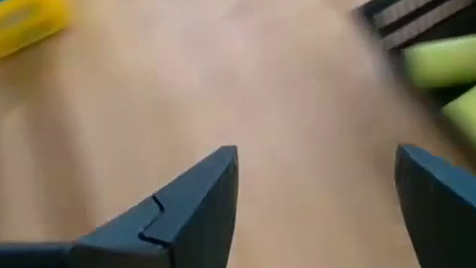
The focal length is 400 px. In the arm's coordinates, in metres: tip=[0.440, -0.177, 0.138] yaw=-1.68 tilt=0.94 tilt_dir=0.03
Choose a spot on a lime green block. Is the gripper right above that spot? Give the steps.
Lime green block: at (449, 62)
Going straight down, the gripper lands at: (351, 259)
Offset right in the picture: about 0.071 m
Offset up in the picture: about 0.105 m
Picture right, in the arm's axes = (cos(yaw), sin(yaw)) = (cos(-1.68), sin(-1.68)) = (-0.109, -0.994)
Picture up, in the arm's axes = (-sin(yaw), cos(yaw)) = (0.994, -0.109)
Move = offset right * picture right + offset up * picture up = 0.071 * (-0.109, -0.994) + 0.105 * (0.994, -0.109) = (0.097, -0.082) m
Goal = tip + move = (0.440, -0.177) + (0.097, -0.082) = (0.537, -0.259) m
Distance to move = sqrt(0.097^2 + (-0.082)^2) = 0.127 m
Lined up (within 0.02 m)? 0.127 >= 0.02, so no
